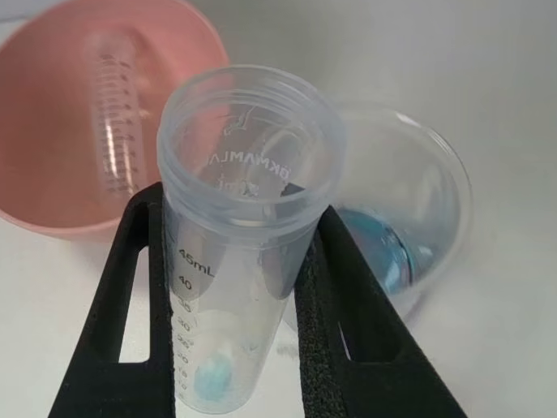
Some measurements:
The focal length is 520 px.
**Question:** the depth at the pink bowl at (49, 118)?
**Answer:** ~311 mm

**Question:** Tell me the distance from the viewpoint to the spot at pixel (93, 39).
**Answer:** ~290 mm

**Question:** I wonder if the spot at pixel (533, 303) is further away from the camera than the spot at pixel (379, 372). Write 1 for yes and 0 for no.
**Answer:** 1

